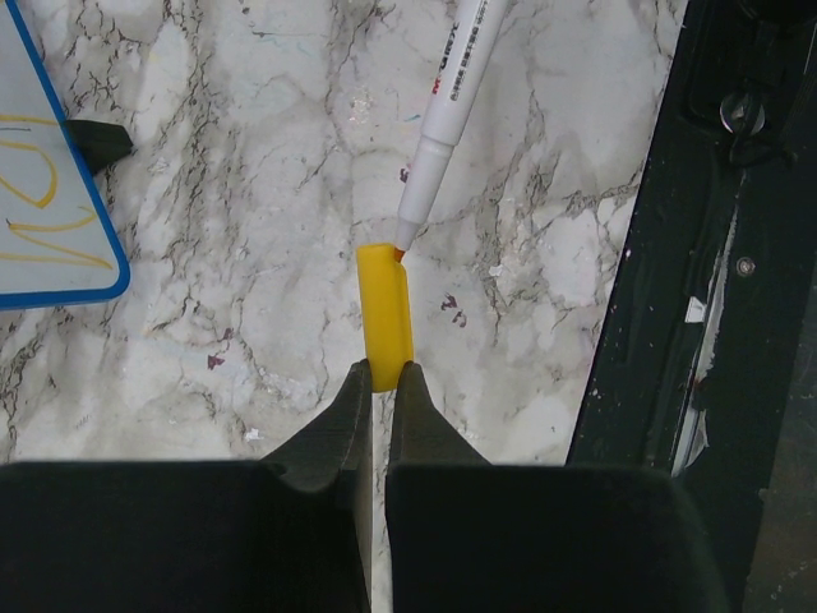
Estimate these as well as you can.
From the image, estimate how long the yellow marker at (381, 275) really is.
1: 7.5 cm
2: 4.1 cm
2: 4.1 cm
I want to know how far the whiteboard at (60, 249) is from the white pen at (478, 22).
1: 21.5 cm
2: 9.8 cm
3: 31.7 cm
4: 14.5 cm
1: 21.5 cm
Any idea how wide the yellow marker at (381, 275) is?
1.3 cm
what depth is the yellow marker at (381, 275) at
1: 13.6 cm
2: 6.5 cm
1: 13.6 cm
